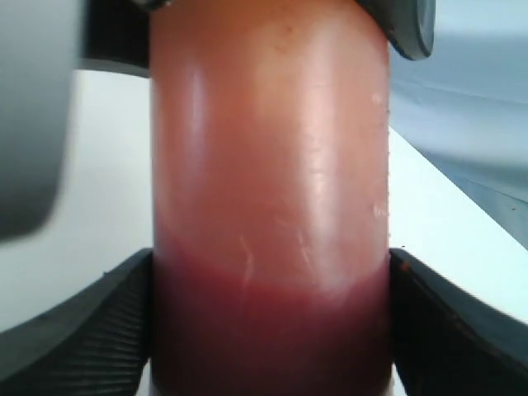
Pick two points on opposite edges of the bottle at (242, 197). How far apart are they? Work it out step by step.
True size ≈ 5.8 cm
Edge pixels: (153, 198), (387, 197)
Size in the image = √((387 - 153)² + (198 - 197)²) = 234 px
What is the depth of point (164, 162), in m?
0.095
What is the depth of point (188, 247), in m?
0.091
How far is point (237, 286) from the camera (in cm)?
8.7
